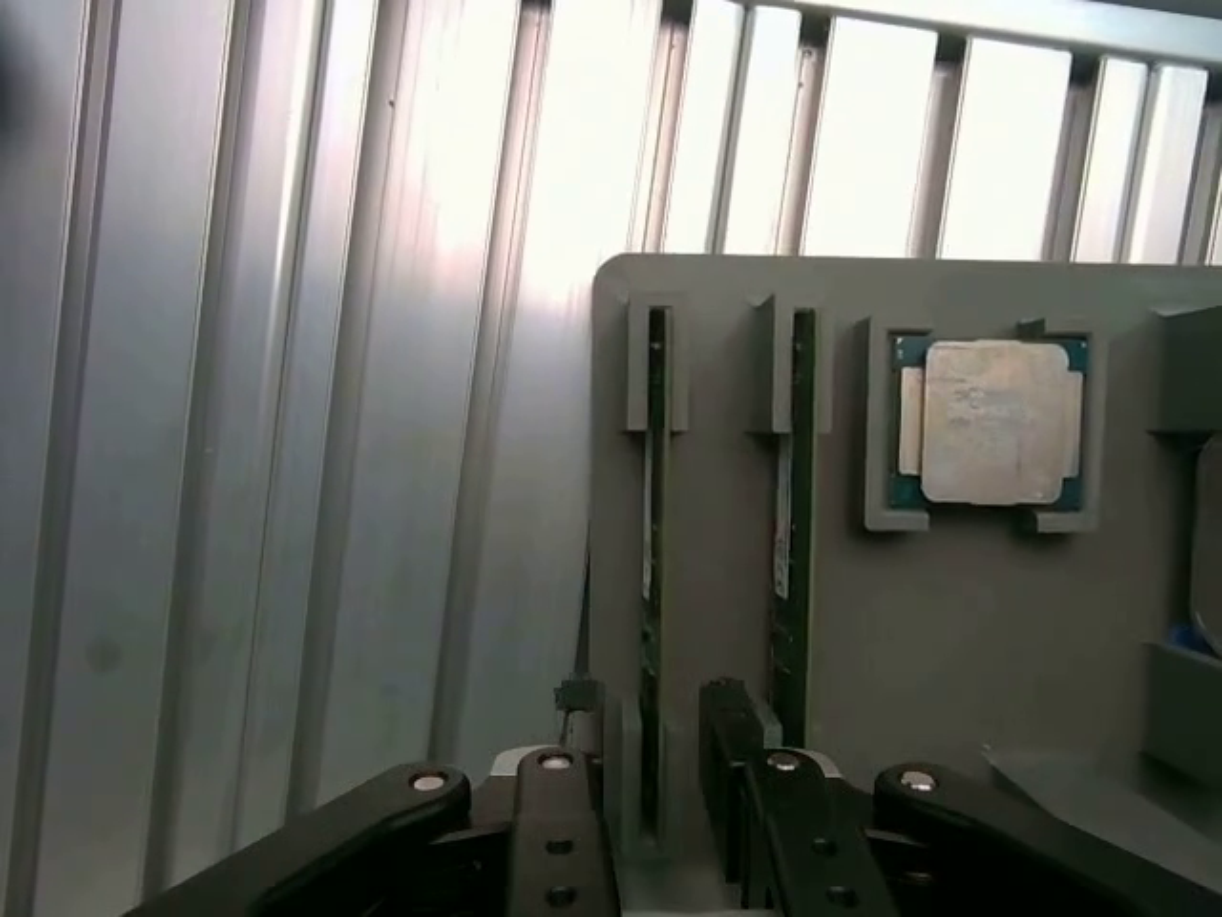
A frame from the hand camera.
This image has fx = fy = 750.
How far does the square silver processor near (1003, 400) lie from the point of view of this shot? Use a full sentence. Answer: From where the picture was taken, the square silver processor near (1003, 400) is about 0.197m away.
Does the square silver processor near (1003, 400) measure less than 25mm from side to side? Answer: no
